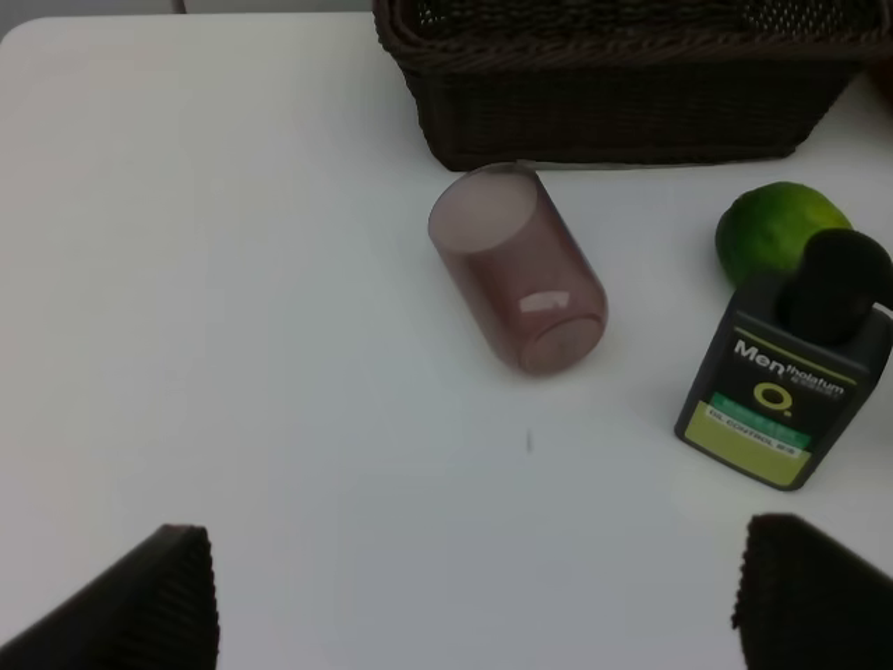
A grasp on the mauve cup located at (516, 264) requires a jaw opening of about 62 millimeters.
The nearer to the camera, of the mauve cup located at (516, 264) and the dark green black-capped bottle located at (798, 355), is the dark green black-capped bottle.
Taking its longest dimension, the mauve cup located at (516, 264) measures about 112 millimeters.
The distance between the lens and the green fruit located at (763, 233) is 443 millimeters.
